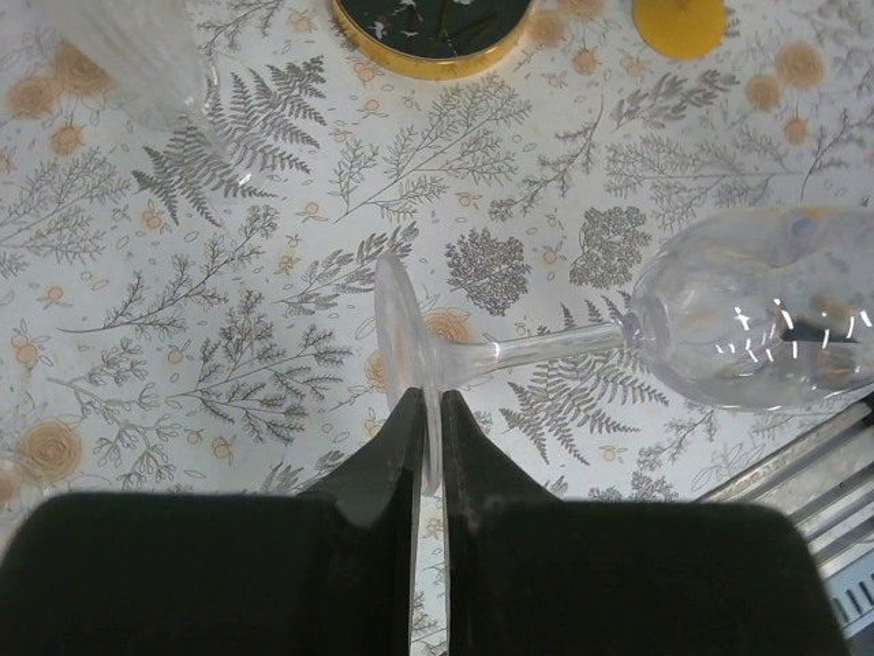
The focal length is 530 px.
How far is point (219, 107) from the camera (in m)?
0.372
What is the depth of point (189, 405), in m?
0.346
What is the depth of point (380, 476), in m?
0.086
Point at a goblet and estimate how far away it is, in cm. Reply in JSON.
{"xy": [747, 317], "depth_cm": 15.7}
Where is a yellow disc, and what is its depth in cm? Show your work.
Position in the image: (680, 28)
Opposite edges: (638, 30), (723, 30)
Span in the image = 723 - 638 = 85 px
True span ≈ 6.9 cm
Depth = focal length * true span / span in the image = 530 * 6.9 / 85 = 43.0 cm
